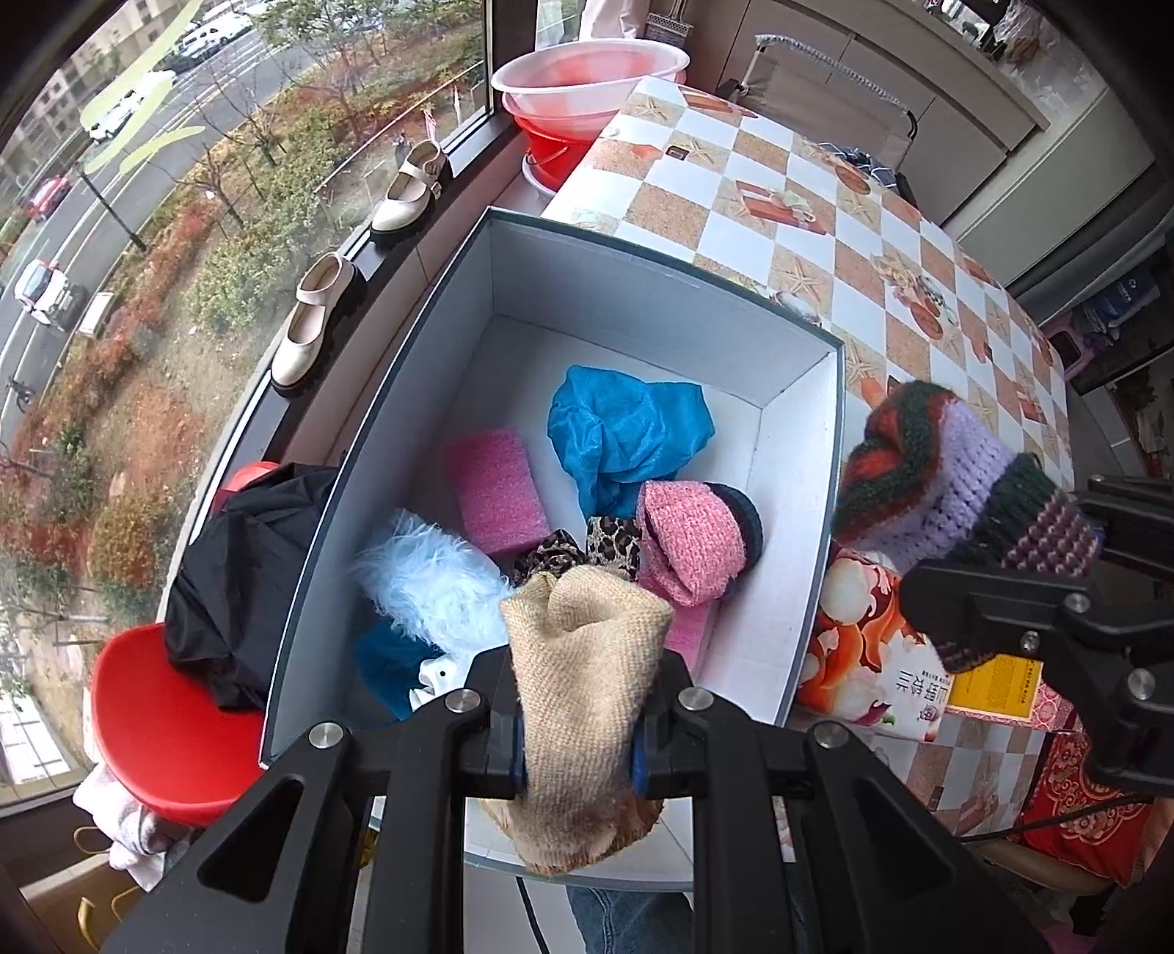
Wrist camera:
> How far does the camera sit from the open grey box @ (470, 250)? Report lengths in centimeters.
19.5 centimeters
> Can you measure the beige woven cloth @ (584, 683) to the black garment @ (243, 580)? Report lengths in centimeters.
46.1 centimeters
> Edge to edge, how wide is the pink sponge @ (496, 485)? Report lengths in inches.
1.7 inches
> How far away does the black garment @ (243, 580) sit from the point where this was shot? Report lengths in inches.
14.7 inches
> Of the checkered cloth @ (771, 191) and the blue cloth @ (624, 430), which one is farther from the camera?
The checkered cloth
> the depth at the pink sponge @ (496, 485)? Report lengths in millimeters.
242 millimeters
